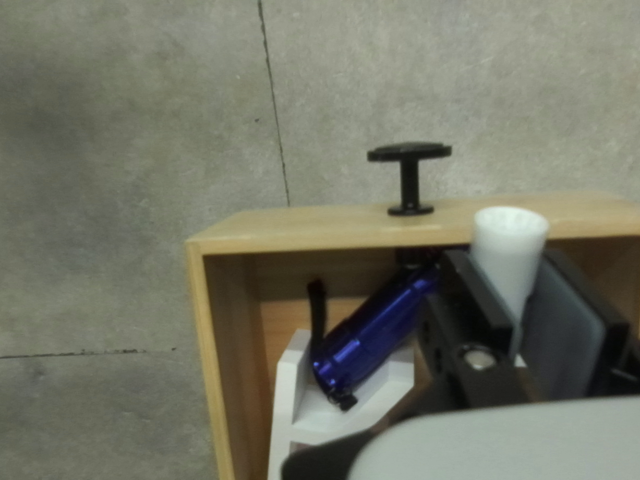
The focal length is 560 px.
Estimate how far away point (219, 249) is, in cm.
19.9
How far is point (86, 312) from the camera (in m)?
0.401
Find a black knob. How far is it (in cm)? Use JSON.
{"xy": [410, 178], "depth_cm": 20.7}
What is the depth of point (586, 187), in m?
0.302
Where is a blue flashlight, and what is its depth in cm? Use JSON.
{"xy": [370, 334], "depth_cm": 23.7}
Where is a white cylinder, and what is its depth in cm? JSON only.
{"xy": [510, 251], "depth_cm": 14.5}
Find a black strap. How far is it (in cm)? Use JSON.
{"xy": [316, 311], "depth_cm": 26.1}
